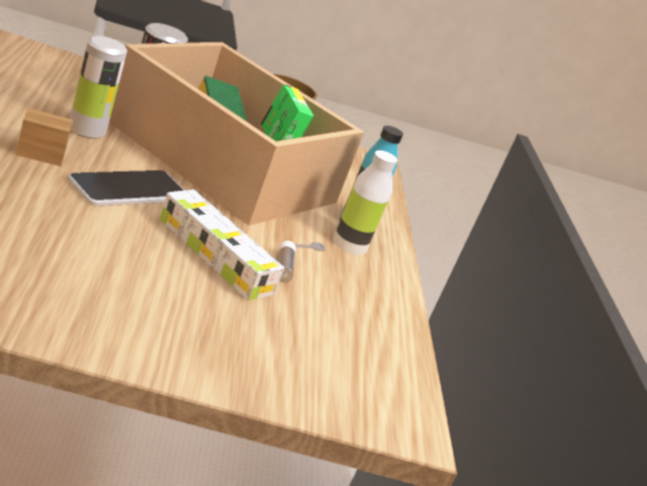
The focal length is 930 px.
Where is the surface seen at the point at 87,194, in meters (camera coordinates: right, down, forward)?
(-0.291, -0.059, 1.153)

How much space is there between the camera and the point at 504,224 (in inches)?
61.58

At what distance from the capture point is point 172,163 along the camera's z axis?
1310 mm

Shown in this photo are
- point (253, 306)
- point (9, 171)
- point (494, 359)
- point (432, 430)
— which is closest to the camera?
point (432, 430)

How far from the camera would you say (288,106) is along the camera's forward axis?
4.394 ft

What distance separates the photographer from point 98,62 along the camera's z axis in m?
1.25

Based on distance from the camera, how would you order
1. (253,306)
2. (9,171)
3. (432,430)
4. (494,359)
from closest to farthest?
(432,430) → (253,306) → (9,171) → (494,359)

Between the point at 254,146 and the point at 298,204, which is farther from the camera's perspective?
the point at 298,204

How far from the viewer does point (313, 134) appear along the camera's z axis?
1.39 metres

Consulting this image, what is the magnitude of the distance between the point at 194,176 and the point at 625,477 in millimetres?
672

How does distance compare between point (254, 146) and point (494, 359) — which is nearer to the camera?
point (254, 146)

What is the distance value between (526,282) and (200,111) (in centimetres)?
54.4

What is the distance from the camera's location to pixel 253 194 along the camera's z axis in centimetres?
123.0

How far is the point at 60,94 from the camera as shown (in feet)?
4.58

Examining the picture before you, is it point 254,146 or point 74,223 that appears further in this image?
point 254,146

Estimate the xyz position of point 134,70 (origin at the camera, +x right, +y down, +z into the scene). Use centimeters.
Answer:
(-26.6, -24.3, 132.0)

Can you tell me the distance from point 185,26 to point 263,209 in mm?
1769

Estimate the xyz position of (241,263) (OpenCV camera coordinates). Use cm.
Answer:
(-9.6, 2.4, 108.5)

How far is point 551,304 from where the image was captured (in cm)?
129.0

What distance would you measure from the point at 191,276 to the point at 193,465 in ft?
3.11

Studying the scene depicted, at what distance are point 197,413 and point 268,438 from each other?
0.07m

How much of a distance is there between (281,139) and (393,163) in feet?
0.61

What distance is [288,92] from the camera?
1351 millimetres
